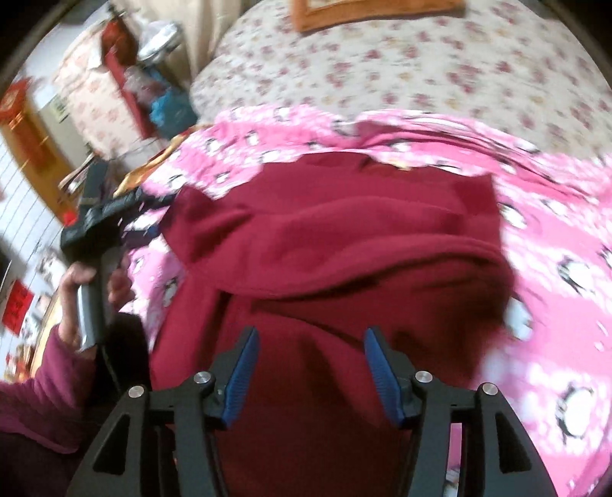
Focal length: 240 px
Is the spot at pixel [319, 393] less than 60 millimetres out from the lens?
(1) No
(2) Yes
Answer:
(1) No
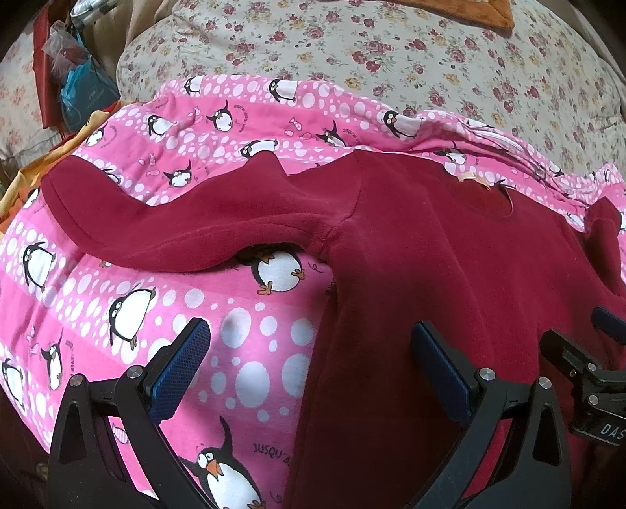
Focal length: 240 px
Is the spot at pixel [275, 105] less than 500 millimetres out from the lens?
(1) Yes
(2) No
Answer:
(1) Yes
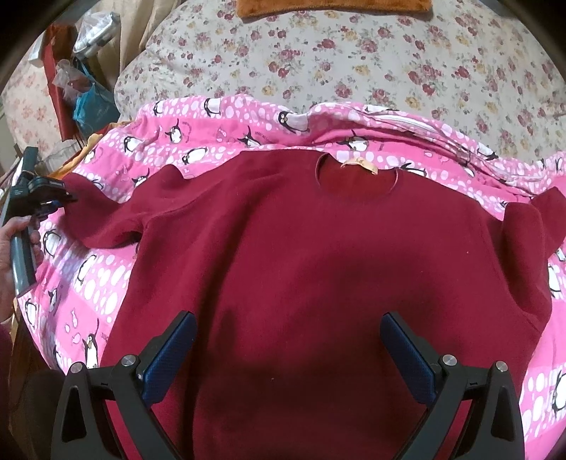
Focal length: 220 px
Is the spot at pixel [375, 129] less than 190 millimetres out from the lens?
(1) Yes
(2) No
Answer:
(2) No
